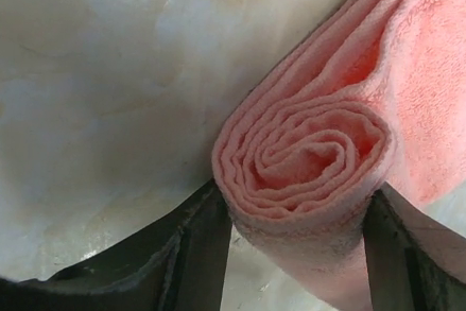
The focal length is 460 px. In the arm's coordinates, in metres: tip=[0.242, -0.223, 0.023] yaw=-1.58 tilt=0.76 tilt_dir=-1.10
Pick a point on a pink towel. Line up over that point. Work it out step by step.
Pink towel: at (384, 104)
Where the gripper would land: (294, 185)
Offset right in the image ≈ 0.029 m
Offset up in the image ≈ 0.024 m
Image right, in the arm's axes = (cos(yaw), sin(yaw)) = (cos(-1.58), sin(-1.58)) = (-0.009, -1.000)
Image up, in the arm's axes = (-sin(yaw), cos(yaw)) = (1.000, -0.009)
Move = offset right × image right + offset up × image up = 0.029 × (-0.009, -1.000) + 0.024 × (1.000, -0.009) = (0.024, -0.029) m
Goal = tip + move = (0.242, -0.223) + (0.024, -0.029) = (0.266, -0.252) m
Distance to move = √(0.024² + (-0.029)²) = 0.038 m
Lined up before the move (within 0.02 m)? 0.038 ≥ 0.02, so no
